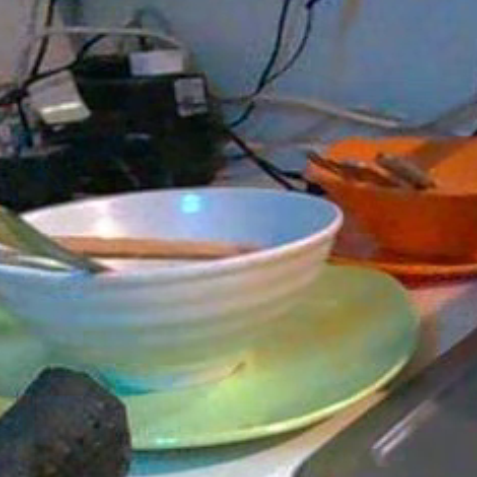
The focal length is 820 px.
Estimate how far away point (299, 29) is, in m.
0.743
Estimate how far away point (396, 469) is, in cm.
28.8
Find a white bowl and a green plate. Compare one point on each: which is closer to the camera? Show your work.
White bowl: pixel (155, 323), depth ≈ 30.2 cm
Green plate: pixel (346, 342), depth ≈ 37.1 cm
Depths: 30.2 < 37.1
Closer: white bowl
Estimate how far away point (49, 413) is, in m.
0.085
